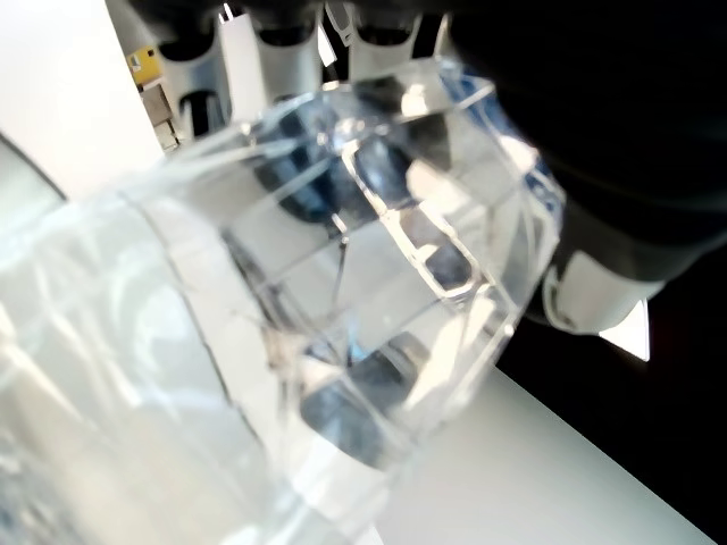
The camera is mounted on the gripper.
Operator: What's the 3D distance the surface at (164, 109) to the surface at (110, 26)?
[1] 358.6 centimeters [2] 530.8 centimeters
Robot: [2]
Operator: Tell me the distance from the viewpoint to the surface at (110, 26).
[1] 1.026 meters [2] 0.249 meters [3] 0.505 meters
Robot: [3]
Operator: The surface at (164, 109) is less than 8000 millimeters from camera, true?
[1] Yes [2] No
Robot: [1]
